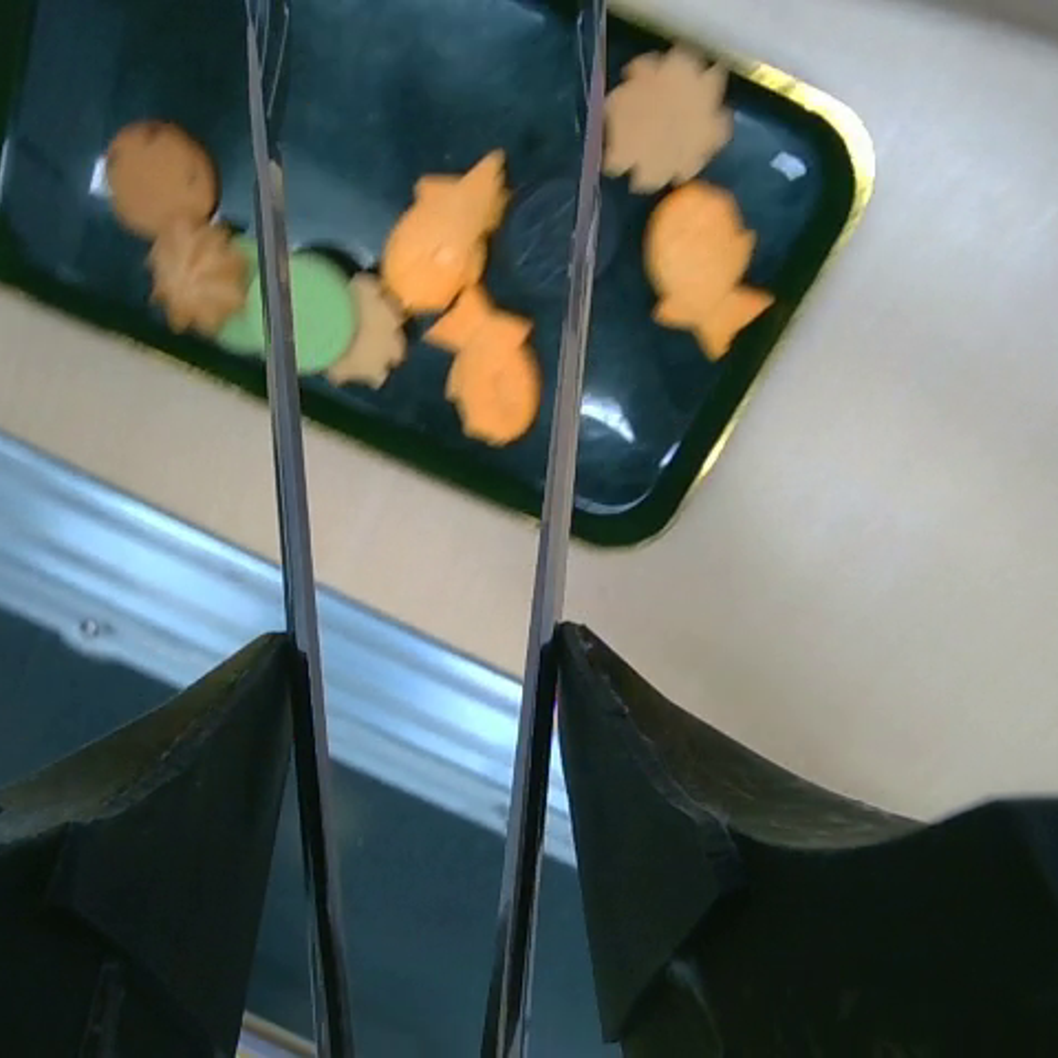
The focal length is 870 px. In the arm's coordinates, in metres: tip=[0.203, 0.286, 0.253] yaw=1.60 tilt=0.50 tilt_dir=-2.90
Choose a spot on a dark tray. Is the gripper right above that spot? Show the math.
Dark tray: at (404, 89)
Where the gripper would land: (503, 389)
Gap right in the picture ≈ -0.037 m
Gap up in the picture ≈ 0.106 m
Picture right, in the arm's axes = (cos(yaw), sin(yaw)) = (cos(1.60), sin(1.60)) = (-0.029, 1.000)
Picture up, in the arm's axes = (-sin(yaw), cos(yaw)) = (-1.000, -0.029)
Move = gap right × picture right + gap up × picture up = -0.037 × (-0.029, 1.000) + 0.106 × (-1.000, -0.029) = (-0.105, -0.040) m
Goal = tip + move = (0.203, 0.286) + (-0.105, -0.040) = (0.098, 0.246) m
Distance to move = √((-0.105)² + (-0.040)²) = 0.112 m
Lined up (within 0.02 m)? 0.112 ≥ 0.02, so no
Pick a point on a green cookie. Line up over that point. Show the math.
Green cookie: at (327, 318)
Where the gripper would land: (503, 389)
Gap right in the picture ≈ -0.066 m
Gap up in the picture ≈ 0.027 m
Picture right, in the arm's axes = (cos(yaw), sin(yaw)) = (cos(1.60), sin(1.60)) = (-0.029, 1.000)
Picture up, in the arm's axes = (-sin(yaw), cos(yaw)) = (-1.000, -0.029)
Move = gap right × picture right + gap up × picture up = -0.066 × (-0.029, 1.000) + 0.027 × (-1.000, -0.029) = (-0.025, -0.067) m
Goal = tip + move = (0.203, 0.286) + (-0.025, -0.067) = (0.178, 0.219) m
Distance to move = √((-0.025)² + (-0.067)²) = 0.072 m
Already lined up (within 0.02 m)? 0.072 ≥ 0.02, so no
